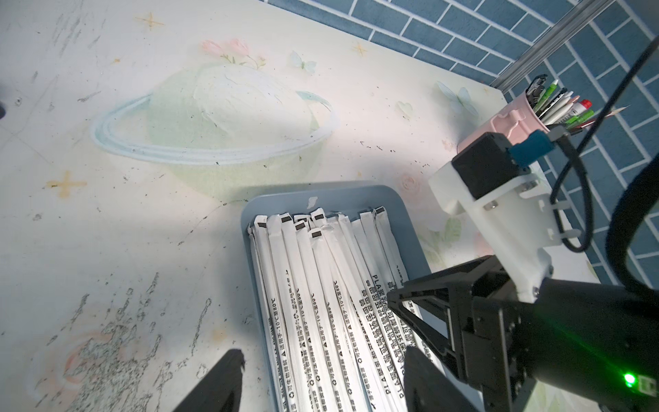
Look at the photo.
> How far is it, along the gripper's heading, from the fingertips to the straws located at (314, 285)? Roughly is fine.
Around 4 inches to go.
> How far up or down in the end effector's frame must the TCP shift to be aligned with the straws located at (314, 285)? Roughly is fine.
Move the gripper 3 inches down.
